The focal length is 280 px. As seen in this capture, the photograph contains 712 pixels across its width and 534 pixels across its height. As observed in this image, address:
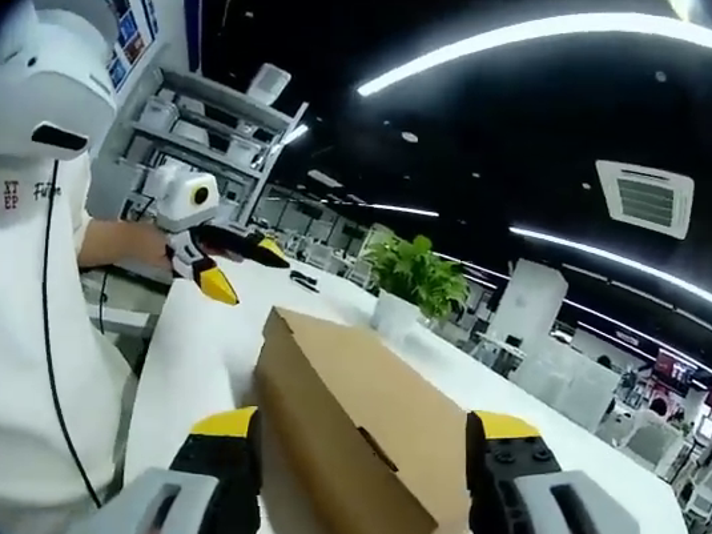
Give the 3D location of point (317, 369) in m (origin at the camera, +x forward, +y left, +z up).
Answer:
(0.217, 0.032, -0.084)

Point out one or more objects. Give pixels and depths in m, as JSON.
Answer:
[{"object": "potted green plant", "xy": [414, 276], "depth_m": 0.828}]

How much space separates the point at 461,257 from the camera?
5.11 metres

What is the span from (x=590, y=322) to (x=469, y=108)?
462.4cm

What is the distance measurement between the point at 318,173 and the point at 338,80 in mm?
2721

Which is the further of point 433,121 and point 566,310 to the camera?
point 566,310

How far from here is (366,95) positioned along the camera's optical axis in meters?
2.57

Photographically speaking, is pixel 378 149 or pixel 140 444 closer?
pixel 140 444

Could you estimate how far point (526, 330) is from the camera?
13.376 feet

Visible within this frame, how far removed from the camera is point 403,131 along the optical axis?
3.23 metres

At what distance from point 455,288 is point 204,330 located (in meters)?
0.72

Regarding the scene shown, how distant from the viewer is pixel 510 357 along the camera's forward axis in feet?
11.40

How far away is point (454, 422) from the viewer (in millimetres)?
212

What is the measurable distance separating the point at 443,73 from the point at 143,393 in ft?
9.03

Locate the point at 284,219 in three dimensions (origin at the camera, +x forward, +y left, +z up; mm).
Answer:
(5638, 1481, 1009)

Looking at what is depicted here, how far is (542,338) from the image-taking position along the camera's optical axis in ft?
3.28

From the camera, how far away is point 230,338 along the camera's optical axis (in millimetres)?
394

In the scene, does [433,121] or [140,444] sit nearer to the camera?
[140,444]
